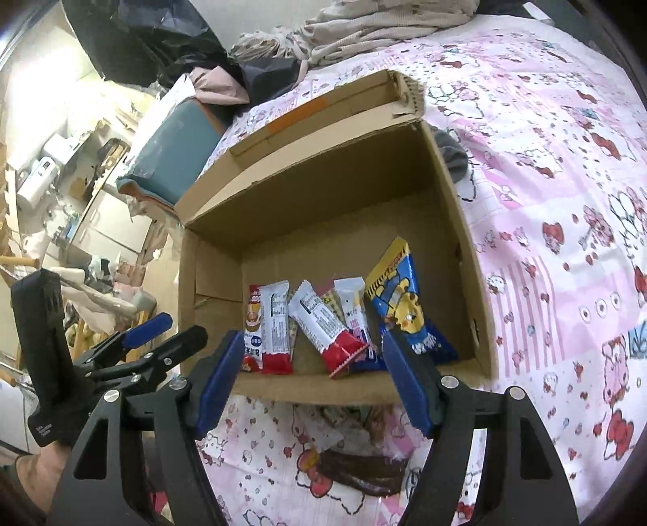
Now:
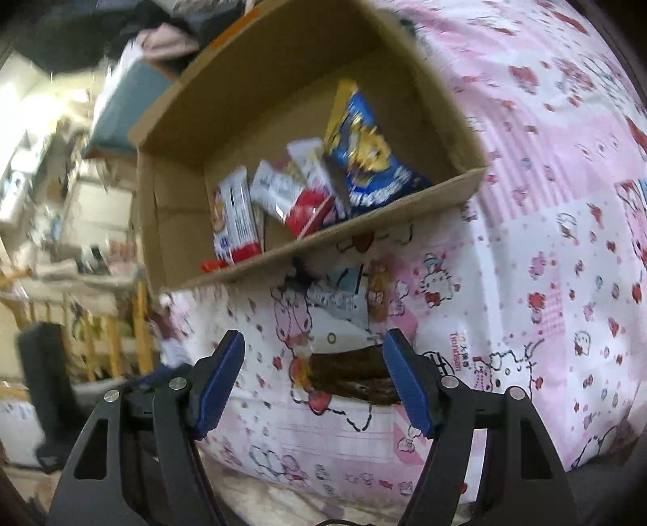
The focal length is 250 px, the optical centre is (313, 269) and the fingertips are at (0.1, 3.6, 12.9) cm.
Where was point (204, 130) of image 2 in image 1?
[252, 227]
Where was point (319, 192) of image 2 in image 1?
[356, 335]
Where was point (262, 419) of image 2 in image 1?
[263, 492]
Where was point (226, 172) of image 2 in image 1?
[267, 276]
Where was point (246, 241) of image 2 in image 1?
[279, 353]
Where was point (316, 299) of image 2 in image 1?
[330, 418]
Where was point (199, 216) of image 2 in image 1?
[233, 305]
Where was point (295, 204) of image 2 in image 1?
[333, 342]
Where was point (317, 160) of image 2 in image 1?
[359, 305]
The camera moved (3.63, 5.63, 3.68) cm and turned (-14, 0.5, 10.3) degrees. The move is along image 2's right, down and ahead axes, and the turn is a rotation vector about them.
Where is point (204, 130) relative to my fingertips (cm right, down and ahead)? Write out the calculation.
Same point in image 1: (252, 227)
Lens distortion: too large to triangulate
Depth ≈ 23.7 cm
Right of the camera ≈ -12.7 cm
Down from the camera ≈ -16.2 cm
Offset = (right, down, depth) − fingertips = (-12.7, -16.2, 23.7) − (0.1, 3.6, 12.9) = (-12.8, -19.8, 10.8) cm
Is that point where the fingertips would close? no
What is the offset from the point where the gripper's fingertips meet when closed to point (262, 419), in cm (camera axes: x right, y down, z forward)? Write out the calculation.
Same point in image 1: (263, 492)
Lens distortion: too large to triangulate
Depth ≈ 22.7 cm
Right of the camera ≈ -5.4 cm
Down from the camera ≈ 16.0 cm
Offset = (right, down, depth) − fingertips = (-5.4, 16.0, 22.7) − (0.1, 3.6, 12.9) = (-5.5, 12.4, 9.8) cm
Is that point where the fingertips would close? no
